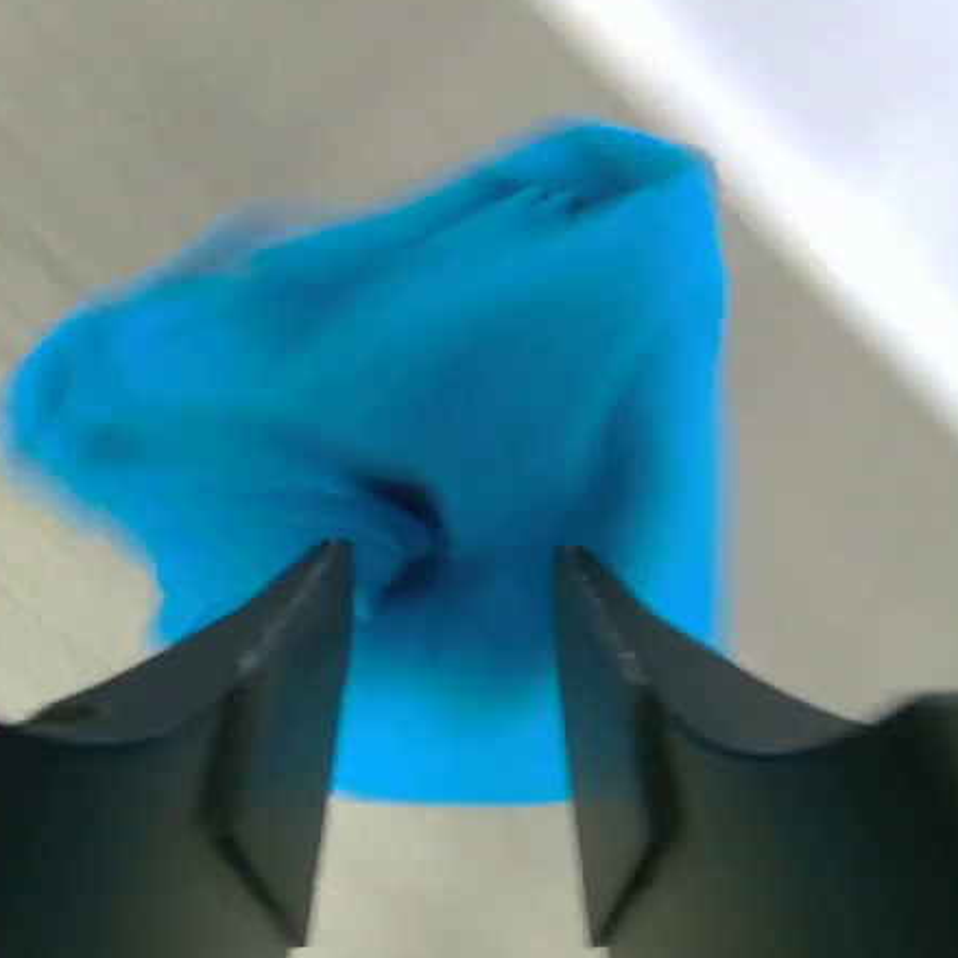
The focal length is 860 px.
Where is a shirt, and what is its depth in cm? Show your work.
Pixel: (417, 459)
Endpoints: (335, 224), (506, 801)
Apparent size = sqrt((506 - 335)**2 + (801 - 224)**2) = 602 px
True size ~ 11.0 cm
Distance from the camera = focal length * true size / apparent size = 860 * 11.0 / 602 = 15.7 cm
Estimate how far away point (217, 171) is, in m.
0.38
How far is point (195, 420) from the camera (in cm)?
15.1
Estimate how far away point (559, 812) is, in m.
0.41
